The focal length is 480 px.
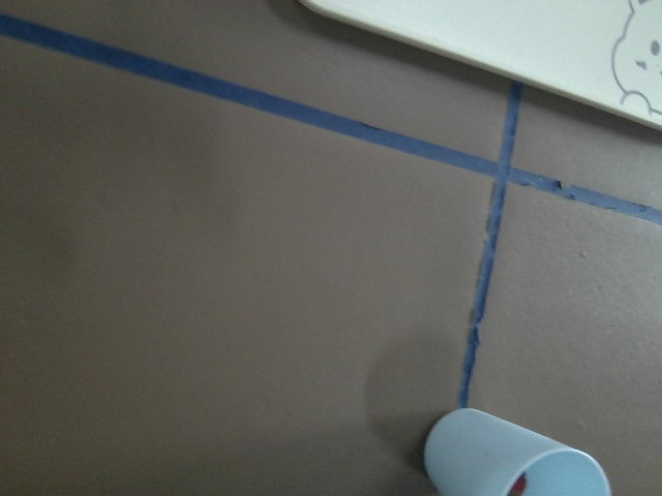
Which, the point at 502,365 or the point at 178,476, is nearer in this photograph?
the point at 178,476

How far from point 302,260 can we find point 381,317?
0.063 m

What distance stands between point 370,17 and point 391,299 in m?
0.169

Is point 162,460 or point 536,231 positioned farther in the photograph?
point 536,231

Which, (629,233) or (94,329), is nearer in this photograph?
(94,329)

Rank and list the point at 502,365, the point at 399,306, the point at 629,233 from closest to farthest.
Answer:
1. the point at 399,306
2. the point at 502,365
3. the point at 629,233

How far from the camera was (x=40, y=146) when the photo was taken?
236 mm

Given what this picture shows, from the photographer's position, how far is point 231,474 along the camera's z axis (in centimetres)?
27.6

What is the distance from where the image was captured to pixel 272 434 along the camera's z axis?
11.13 inches

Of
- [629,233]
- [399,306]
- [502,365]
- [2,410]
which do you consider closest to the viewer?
[2,410]

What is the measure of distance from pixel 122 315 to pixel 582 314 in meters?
0.309

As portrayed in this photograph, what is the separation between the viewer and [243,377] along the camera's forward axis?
10.82 inches

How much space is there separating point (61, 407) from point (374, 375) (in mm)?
175

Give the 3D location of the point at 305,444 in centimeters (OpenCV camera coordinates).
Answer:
(-1.6, 11.7, 29.0)

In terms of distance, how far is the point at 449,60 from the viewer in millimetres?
302

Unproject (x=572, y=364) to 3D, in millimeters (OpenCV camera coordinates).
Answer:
(176, 83, 351)

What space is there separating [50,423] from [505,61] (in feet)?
1.115

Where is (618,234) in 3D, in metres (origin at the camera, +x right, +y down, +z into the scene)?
(0.212, -0.013, 0.356)

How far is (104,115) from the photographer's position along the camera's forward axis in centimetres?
24.3

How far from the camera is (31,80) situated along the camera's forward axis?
0.232m

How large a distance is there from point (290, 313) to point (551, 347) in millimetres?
195

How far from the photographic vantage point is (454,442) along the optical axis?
29.0 centimetres

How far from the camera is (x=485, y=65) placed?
0.992 ft
